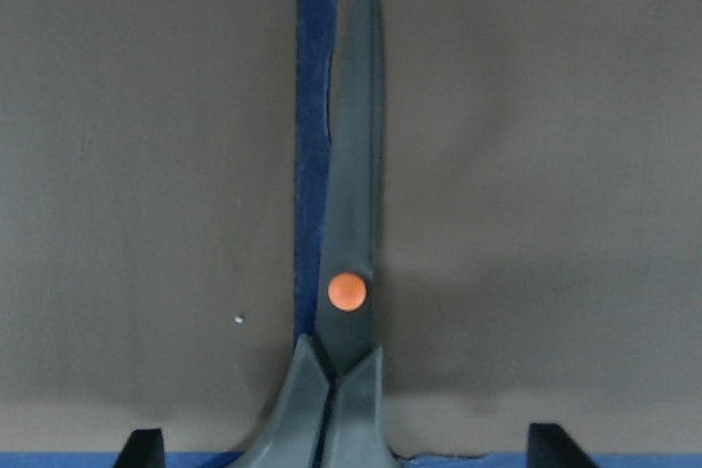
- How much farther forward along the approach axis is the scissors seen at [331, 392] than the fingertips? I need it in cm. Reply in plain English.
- Only counting the approach direction, the scissors seen at [331, 392] is forward of the fingertip plane by 1.5 centimetres.
